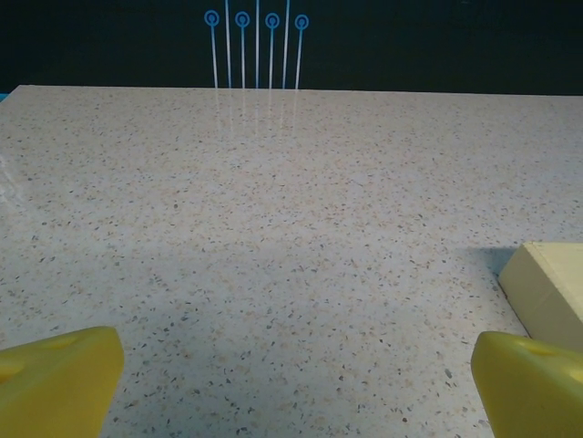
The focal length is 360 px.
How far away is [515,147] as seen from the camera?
0.419 m

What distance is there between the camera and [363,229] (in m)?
0.294

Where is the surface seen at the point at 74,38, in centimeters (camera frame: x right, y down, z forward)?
(-26.3, -21.7, 42.5)

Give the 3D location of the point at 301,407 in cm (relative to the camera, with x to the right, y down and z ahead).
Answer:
(0.6, 10.1, 18.8)

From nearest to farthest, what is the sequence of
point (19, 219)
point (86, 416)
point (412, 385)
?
1. point (86, 416)
2. point (412, 385)
3. point (19, 219)

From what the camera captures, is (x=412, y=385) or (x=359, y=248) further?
(x=359, y=248)

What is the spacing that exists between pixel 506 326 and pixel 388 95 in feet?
1.199

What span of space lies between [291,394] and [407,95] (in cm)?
45.0

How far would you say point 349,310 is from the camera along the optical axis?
0.235m

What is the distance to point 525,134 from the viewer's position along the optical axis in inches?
17.51

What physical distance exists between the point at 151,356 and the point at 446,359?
0.576ft

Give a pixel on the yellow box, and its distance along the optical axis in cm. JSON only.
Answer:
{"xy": [551, 290], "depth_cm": 21.2}

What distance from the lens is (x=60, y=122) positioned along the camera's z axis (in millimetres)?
387

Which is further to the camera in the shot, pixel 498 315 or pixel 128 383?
pixel 498 315

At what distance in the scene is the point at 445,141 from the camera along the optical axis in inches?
16.38

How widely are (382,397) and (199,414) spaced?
0.323ft

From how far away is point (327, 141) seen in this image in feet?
1.296

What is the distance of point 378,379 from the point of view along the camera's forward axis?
20.2cm
